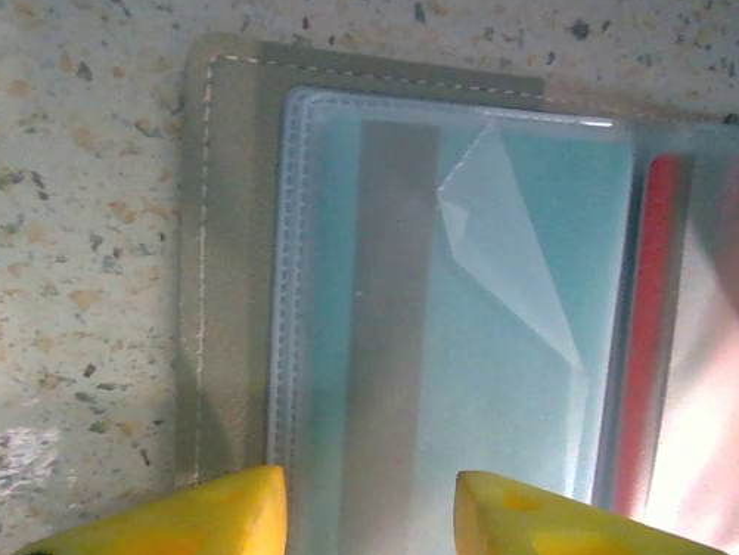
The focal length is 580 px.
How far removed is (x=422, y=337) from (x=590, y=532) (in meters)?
0.041

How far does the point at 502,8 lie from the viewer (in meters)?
0.100

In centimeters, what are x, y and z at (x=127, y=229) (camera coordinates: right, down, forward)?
(-3.8, -0.7, 8.9)

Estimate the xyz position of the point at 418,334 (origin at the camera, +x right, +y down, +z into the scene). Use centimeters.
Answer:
(0.8, 1.0, 9.9)

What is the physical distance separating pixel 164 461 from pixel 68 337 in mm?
26

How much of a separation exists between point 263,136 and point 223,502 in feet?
0.178

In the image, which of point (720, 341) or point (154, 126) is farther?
point (720, 341)

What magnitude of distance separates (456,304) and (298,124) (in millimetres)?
40

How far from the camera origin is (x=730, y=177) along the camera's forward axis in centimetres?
10.9

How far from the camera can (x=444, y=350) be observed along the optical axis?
0.330 feet

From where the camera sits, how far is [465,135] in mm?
95

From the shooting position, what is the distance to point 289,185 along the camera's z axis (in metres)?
0.091

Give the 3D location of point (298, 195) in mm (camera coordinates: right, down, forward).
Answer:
(-11, -13, 92)

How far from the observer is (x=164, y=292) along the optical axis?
0.092 meters

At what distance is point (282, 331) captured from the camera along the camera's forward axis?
0.308 feet

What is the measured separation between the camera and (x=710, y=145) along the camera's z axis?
0.354 feet

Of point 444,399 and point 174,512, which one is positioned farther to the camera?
point 444,399

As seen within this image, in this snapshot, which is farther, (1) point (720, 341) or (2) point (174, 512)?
(1) point (720, 341)

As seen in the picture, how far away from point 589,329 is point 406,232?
0.134ft

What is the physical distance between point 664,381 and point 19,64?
0.124m

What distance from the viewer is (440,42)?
3.87 inches
